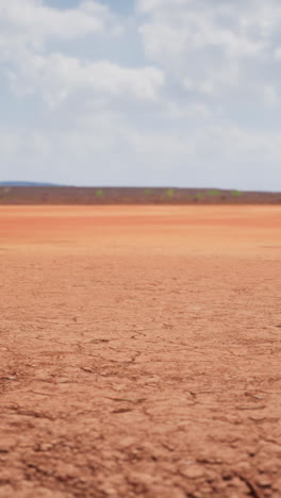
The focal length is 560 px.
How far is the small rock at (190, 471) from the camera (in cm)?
227.8
